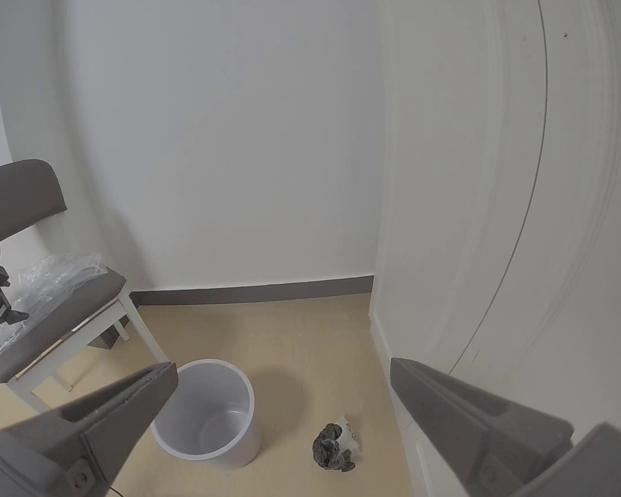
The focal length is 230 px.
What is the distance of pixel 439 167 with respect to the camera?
322mm

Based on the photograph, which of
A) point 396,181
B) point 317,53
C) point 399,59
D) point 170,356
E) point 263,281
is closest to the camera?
point 399,59

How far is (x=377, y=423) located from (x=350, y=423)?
0.245ft

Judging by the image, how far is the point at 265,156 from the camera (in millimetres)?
699

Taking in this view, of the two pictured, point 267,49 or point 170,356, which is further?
point 170,356

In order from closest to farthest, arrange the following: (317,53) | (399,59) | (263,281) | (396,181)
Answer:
(399,59) → (396,181) → (317,53) → (263,281)

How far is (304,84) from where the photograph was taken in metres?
0.60

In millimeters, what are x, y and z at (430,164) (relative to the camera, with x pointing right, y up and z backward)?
(197, 135, -347)

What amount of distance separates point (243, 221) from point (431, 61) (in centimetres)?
70.4

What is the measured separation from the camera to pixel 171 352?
2.417ft

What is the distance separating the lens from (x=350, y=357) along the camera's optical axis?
29.20 inches

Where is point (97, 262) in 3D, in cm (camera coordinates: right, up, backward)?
(-50.0, -3.3, -41.0)

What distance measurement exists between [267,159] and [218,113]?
215 millimetres

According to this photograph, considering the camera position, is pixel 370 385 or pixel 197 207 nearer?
pixel 370 385

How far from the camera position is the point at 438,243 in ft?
1.15

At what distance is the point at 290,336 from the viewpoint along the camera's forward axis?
826 mm

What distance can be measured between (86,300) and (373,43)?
40.14 inches

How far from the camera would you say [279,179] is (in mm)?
740

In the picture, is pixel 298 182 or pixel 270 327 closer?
pixel 298 182

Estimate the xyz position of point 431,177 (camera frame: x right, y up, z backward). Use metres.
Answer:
(0.198, 0.114, -0.349)

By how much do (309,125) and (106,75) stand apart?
0.72 metres

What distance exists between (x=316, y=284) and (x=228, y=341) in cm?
42.4

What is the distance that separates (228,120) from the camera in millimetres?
628
